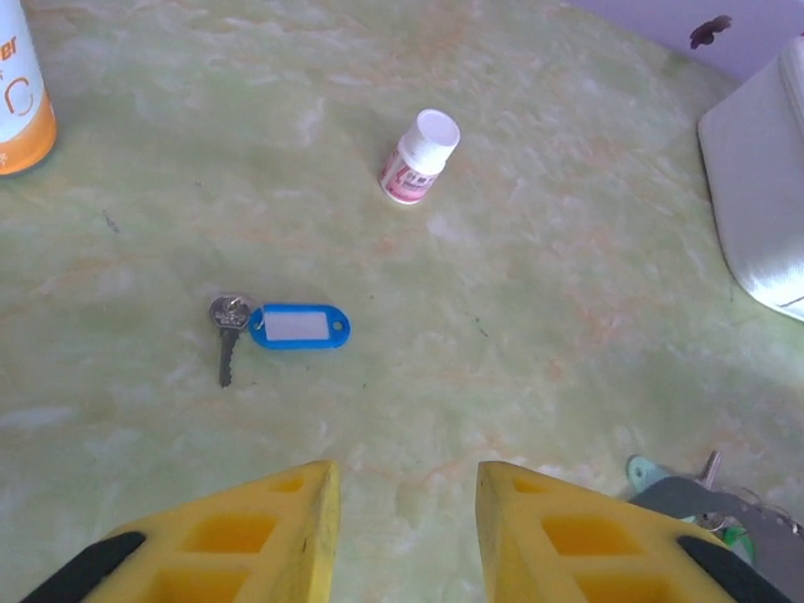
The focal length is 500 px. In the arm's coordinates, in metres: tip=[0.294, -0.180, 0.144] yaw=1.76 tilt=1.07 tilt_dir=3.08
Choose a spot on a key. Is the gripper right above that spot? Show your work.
Key: at (230, 313)
Spot straight below the gripper: (276, 513)
Error right in the image ≈ -0.033 m
Error up in the image ≈ 0.082 m
Image right, in the arm's axes = (cos(yaw), sin(yaw)) = (cos(1.76), sin(1.76)) = (-0.188, 0.982)
Image up, in the arm's axes = (-sin(yaw), cos(yaw)) = (-0.982, -0.188)
Move = error right × image right + error up × image up = -0.033 × (-0.188, 0.982) + 0.082 × (-0.982, -0.188) = (-0.074, -0.048) m
New position = tip + move = (0.294, -0.180) + (-0.074, -0.048) = (0.220, -0.228) m
Length of the move = √((-0.074)² + (-0.048)²) = 0.088 m
Lined up (within 0.02 m)? 0.088 ≥ 0.02, so no
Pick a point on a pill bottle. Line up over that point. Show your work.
Pill bottle: at (417, 160)
Spot straight below the gripper: (276, 513)
Error right in the image ≈ 0.042 m
Error up in the image ≈ 0.172 m
Image right, in the arm's axes = (cos(yaw), sin(yaw)) = (cos(1.76), sin(1.76)) = (-0.188, 0.982)
Image up, in the arm's axes = (-sin(yaw), cos(yaw)) = (-0.982, -0.188)
Move = error right × image right + error up × image up = 0.042 × (-0.188, 0.982) + 0.172 × (-0.982, -0.188) = (-0.177, 0.009) m
New position = tip + move = (0.294, -0.180) + (-0.177, 0.009) = (0.117, -0.171) m
Length of the move = √((-0.177)² + 0.009²) = 0.177 m
Already lined up (within 0.02 m)? 0.177 ≥ 0.02, so no
